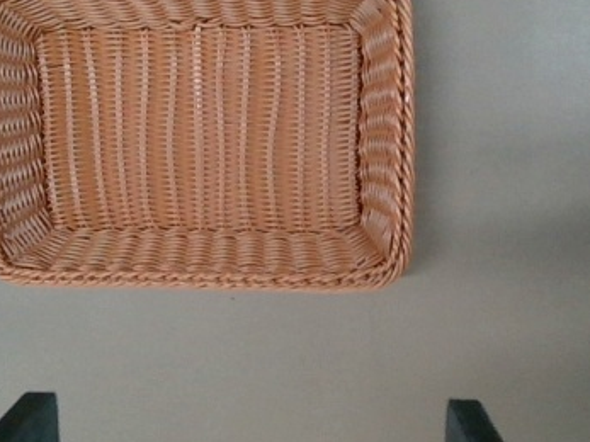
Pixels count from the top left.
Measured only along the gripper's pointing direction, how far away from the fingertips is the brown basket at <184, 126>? Estimated 403 millimeters.
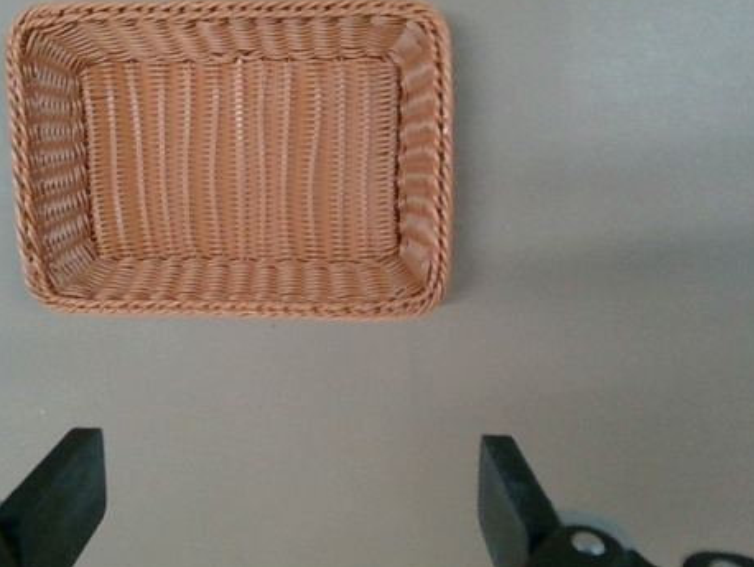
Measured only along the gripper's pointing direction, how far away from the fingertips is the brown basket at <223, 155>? Estimated 396 millimeters.
